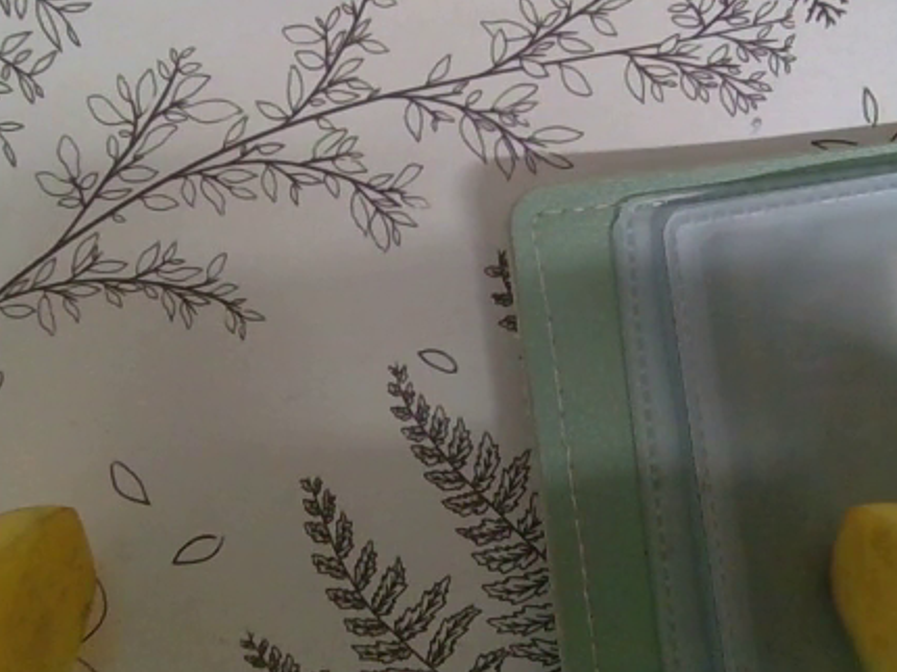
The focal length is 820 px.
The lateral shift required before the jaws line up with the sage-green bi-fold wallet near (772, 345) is 1.4in right.
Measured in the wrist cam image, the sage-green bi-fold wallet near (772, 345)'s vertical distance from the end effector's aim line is 0.7in up.
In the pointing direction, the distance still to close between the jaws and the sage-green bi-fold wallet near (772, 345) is 0.6in.
